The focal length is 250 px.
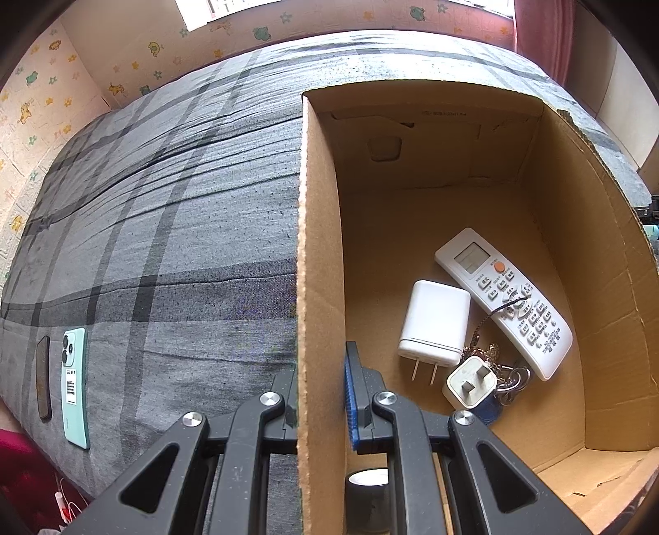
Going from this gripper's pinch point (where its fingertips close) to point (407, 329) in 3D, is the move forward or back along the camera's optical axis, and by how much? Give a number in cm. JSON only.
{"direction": "forward", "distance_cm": 2.1}

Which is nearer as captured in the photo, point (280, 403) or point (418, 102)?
point (280, 403)

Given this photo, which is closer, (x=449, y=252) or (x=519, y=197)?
(x=449, y=252)

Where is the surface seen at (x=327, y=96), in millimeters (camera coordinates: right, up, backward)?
(2, 136, -148)

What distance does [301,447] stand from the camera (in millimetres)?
61

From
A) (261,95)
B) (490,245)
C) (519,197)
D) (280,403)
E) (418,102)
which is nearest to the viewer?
(280,403)

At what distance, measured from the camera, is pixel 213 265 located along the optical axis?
227 millimetres

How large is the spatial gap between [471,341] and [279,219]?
0.650 ft

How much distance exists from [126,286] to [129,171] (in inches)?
12.00

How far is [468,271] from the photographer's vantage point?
168 millimetres

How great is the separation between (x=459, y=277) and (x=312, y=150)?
13.3 centimetres

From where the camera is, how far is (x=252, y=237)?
23.3 centimetres

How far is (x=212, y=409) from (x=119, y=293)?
19.0 centimetres

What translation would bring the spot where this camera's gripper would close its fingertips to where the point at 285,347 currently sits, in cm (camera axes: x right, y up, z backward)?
(-2.9, -1.1, -5.3)

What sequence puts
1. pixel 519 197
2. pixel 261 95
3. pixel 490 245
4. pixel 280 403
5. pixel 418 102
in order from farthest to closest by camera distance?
pixel 261 95
pixel 519 197
pixel 490 245
pixel 418 102
pixel 280 403

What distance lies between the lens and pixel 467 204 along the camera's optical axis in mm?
208

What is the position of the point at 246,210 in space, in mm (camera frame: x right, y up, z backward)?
(-82, 77, -249)

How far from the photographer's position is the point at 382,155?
0.197m

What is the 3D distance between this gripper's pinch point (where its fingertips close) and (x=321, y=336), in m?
0.048

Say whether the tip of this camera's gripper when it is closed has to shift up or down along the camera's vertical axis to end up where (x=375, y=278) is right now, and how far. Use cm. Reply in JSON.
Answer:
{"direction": "up", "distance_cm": 4.0}

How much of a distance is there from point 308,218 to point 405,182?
16.6cm

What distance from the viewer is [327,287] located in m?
0.101

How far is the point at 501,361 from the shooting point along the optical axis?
5.72 inches

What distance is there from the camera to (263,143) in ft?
0.985

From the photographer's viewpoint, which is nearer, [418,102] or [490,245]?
[418,102]

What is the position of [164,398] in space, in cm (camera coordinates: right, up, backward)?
(-14.1, -10.0, -17.6)

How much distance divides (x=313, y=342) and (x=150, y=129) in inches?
27.04
